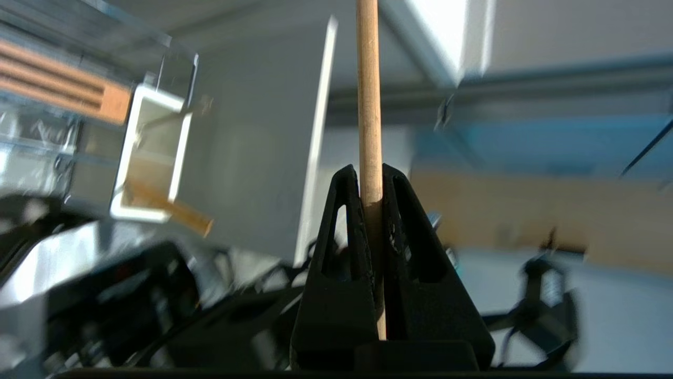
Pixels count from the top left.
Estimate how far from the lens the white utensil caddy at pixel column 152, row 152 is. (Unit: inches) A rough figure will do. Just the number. 18
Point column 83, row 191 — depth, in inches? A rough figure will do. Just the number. 20
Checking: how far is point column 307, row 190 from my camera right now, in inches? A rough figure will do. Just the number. 15
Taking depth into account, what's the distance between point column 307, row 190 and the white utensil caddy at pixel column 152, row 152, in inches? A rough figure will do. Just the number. 10
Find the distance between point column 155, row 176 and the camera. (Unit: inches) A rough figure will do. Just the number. 18
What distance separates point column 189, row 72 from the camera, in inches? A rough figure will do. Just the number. 21
